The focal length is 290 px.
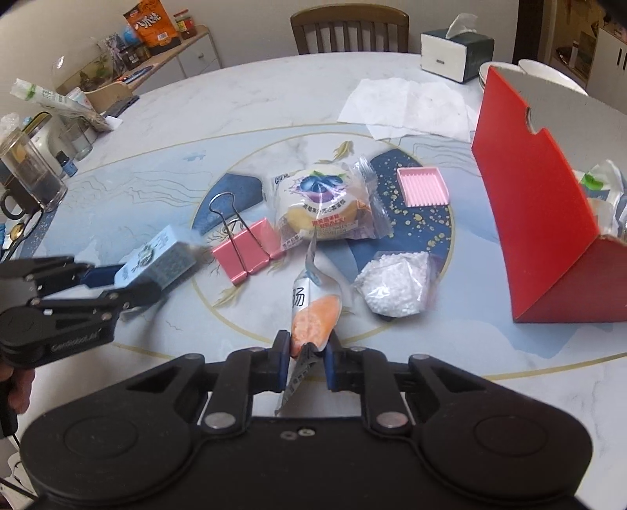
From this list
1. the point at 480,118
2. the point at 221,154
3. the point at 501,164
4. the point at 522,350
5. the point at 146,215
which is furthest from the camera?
the point at 221,154

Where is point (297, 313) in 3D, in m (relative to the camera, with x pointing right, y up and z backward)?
(-0.005, -0.022, -0.141)

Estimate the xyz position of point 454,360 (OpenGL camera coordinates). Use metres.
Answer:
(0.099, -0.063, -0.173)

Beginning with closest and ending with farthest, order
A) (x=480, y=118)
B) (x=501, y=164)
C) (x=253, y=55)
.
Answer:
(x=501, y=164), (x=480, y=118), (x=253, y=55)

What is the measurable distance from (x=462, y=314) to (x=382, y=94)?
320 mm

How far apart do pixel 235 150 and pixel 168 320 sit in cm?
22.0

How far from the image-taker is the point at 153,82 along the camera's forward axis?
65.4 centimetres

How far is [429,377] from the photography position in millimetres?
75

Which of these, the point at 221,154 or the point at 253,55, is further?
the point at 253,55

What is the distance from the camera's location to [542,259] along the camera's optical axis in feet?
0.461

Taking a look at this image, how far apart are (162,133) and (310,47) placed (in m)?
0.891

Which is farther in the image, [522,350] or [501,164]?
[501,164]

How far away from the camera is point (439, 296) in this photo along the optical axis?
0.198 meters

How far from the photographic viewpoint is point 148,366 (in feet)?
0.671

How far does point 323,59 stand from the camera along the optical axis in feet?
1.505

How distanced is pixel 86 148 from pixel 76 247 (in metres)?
0.330

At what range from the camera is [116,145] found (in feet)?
1.440

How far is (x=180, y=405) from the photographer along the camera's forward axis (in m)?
0.064

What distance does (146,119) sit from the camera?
1.528 feet

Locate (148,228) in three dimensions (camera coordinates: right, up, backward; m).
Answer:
(-0.177, 0.044, -0.287)

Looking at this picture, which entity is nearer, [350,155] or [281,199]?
[281,199]

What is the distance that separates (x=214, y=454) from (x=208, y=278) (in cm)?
20.6

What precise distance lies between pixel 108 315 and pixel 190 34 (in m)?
1.230
